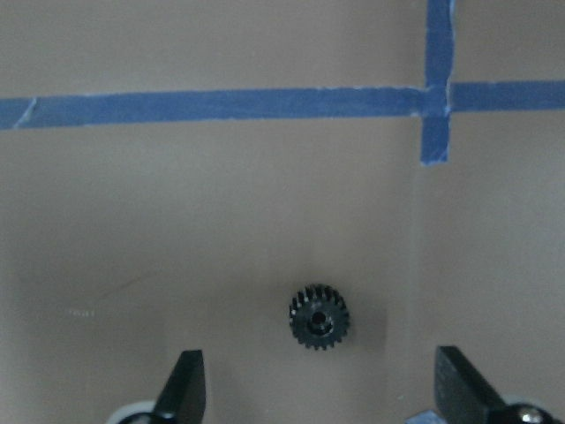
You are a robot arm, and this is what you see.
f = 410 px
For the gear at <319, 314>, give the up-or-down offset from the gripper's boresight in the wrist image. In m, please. 0.022 meters up.
